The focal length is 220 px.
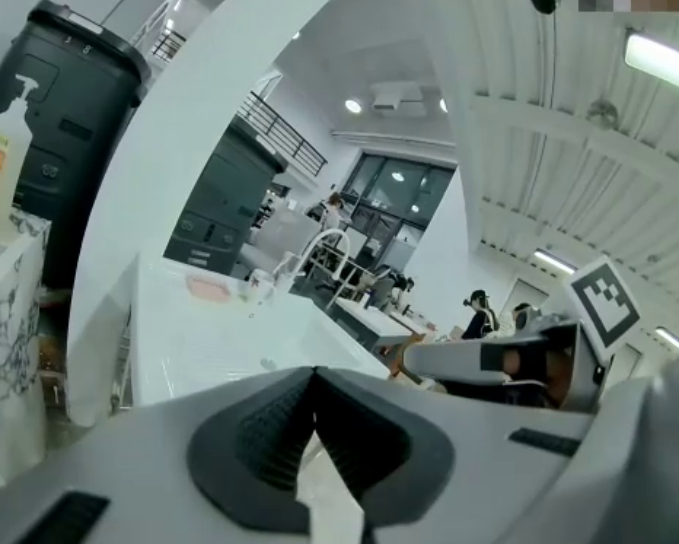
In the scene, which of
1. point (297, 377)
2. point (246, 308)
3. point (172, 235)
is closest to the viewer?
point (297, 377)

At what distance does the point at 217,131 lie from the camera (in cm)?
44.7

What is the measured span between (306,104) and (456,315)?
730.2cm

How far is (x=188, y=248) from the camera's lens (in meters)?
0.803

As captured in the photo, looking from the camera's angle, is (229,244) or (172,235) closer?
(172,235)

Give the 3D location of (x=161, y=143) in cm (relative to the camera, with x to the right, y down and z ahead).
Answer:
(-40.7, -30.1, 36.3)

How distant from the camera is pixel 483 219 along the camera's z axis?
3825mm

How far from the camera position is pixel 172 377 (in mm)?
237

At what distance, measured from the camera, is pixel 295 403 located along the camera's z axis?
87mm

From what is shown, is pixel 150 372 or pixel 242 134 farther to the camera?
pixel 242 134

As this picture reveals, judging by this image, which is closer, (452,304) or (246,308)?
(246,308)

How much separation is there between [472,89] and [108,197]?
7.974 ft

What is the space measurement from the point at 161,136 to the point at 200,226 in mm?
503

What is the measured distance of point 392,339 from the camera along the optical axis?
60.62 inches

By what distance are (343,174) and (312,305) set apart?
7.168m

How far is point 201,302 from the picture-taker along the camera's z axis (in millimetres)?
499

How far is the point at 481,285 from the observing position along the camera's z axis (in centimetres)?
477.6

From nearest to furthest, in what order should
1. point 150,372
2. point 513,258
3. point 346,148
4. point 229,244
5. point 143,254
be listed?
point 150,372
point 143,254
point 229,244
point 513,258
point 346,148

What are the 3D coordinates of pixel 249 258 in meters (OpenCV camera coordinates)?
(-0.617, -0.089, 1.434)

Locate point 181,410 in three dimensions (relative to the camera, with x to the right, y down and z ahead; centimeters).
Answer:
(-5.2, 4.9, 5.7)

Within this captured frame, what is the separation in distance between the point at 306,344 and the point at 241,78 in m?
0.875

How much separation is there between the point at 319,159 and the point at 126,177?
7.853 m

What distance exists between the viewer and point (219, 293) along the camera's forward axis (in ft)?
1.893
